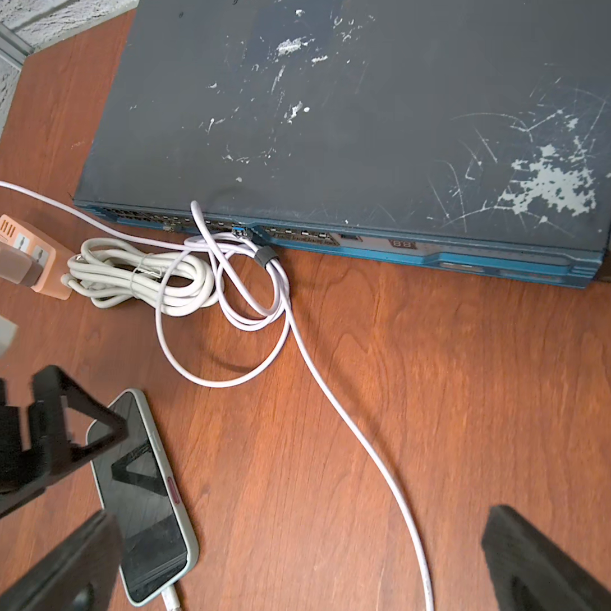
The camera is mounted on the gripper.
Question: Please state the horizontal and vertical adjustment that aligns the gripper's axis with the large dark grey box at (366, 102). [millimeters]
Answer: 38 millimetres to the right, 95 millimetres up.

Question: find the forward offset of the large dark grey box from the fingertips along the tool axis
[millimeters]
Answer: 221 millimetres.

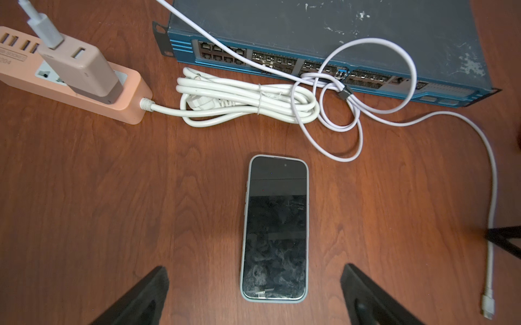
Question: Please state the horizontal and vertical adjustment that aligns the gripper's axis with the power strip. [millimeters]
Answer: 134 millimetres to the left, 67 millimetres up.

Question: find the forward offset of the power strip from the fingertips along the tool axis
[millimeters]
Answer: 149 millimetres.

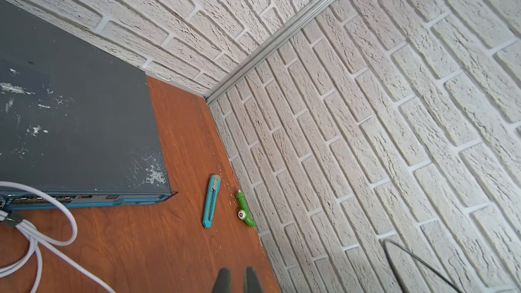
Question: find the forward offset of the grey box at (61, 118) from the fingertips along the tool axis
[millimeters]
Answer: 236 millimetres.

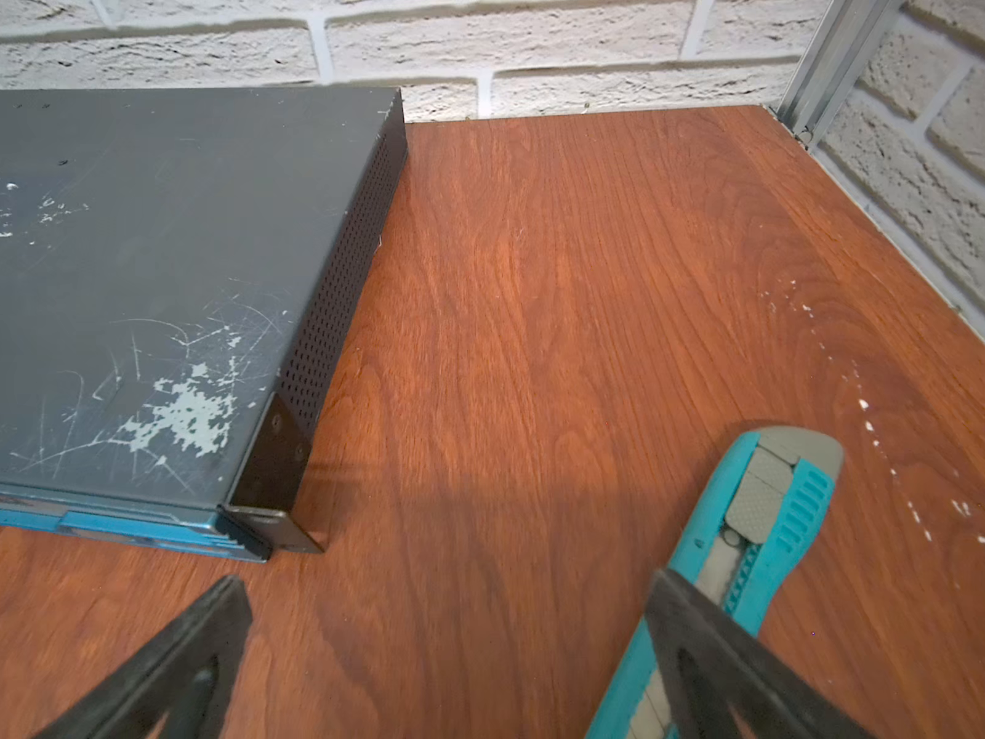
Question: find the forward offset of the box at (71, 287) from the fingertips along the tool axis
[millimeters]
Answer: 125 millimetres.

